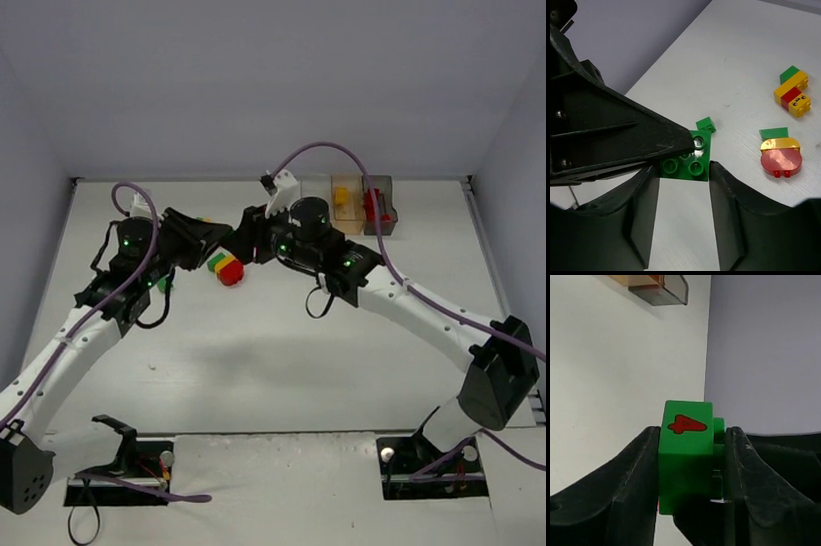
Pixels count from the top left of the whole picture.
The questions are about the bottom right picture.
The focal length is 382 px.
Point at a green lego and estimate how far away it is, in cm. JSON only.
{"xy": [683, 464], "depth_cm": 12.7}
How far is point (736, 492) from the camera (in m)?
0.086
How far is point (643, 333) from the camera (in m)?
0.617
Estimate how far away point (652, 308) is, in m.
0.641
